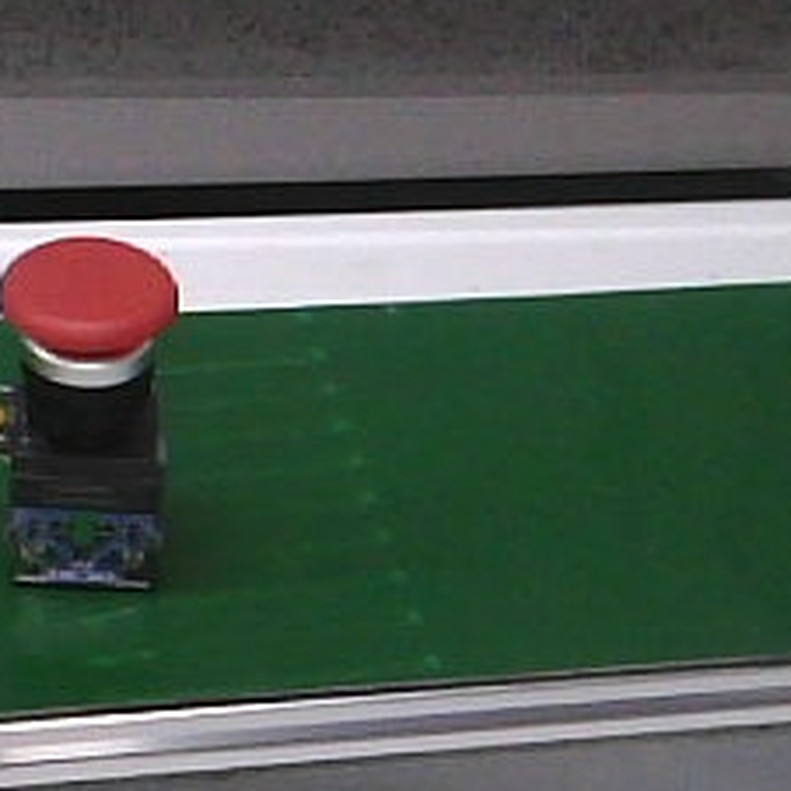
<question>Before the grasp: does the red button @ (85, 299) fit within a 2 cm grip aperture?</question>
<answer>no</answer>
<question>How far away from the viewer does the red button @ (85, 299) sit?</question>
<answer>35.5 cm</answer>
